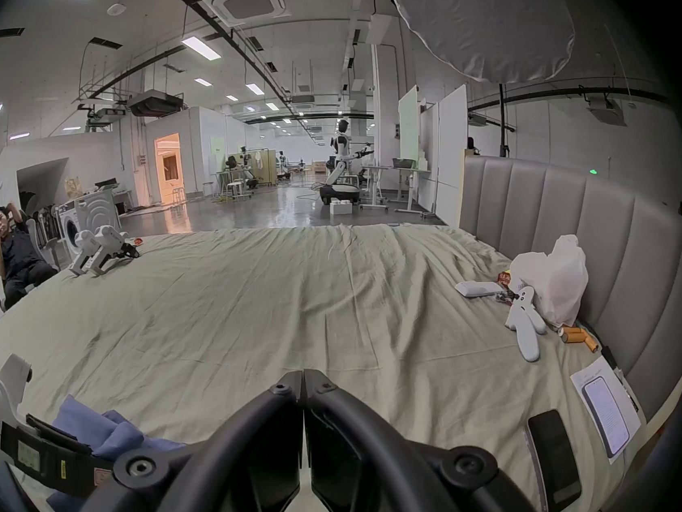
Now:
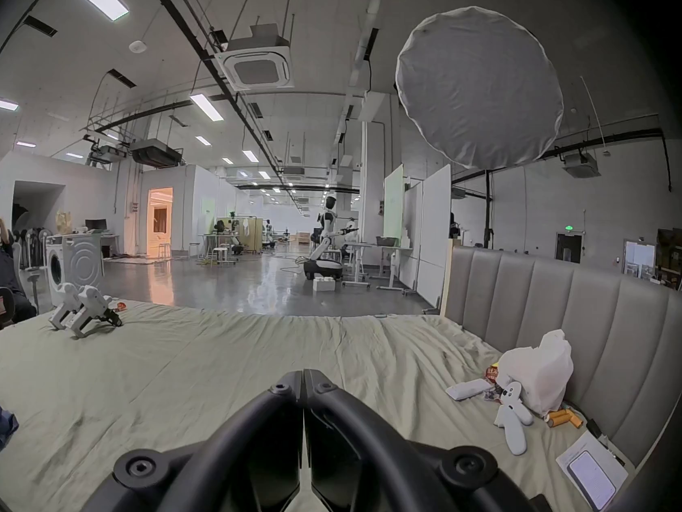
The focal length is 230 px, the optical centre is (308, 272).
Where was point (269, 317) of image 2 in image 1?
[281, 229]
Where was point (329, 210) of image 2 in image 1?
[342, 133]
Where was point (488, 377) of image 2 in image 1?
[500, 282]
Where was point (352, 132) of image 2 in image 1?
[361, 56]
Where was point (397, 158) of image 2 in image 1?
[411, 81]
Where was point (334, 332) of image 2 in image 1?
[344, 236]
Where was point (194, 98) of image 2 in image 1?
[186, 42]
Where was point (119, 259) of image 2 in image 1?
[134, 212]
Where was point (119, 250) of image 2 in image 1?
[133, 204]
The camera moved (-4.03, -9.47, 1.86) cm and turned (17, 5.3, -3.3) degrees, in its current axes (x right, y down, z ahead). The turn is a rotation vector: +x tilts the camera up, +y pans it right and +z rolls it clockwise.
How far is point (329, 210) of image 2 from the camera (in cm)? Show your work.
Same point in image 1: (342, 133)
Lens distortion: too large to triangulate
Depth by eye ≈ 404.4 cm
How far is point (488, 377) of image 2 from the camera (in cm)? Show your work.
Same point in image 1: (500, 282)
Lens distortion: too large to triangulate
Depth by eye ≈ 47.9 cm
